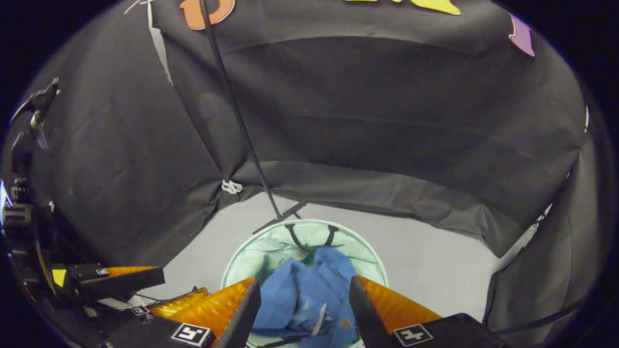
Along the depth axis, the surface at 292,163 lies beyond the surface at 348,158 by 13.5 centimeters.
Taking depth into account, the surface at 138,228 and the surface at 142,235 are 5.6 centimeters apart.
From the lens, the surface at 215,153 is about 95.3 centimeters away.
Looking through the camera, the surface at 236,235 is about 100.0 centimeters away.
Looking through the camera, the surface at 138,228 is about 84.3 centimeters away.
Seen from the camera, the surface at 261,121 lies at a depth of 79.1 centimeters.
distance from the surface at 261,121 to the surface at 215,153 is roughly 33.9 centimeters
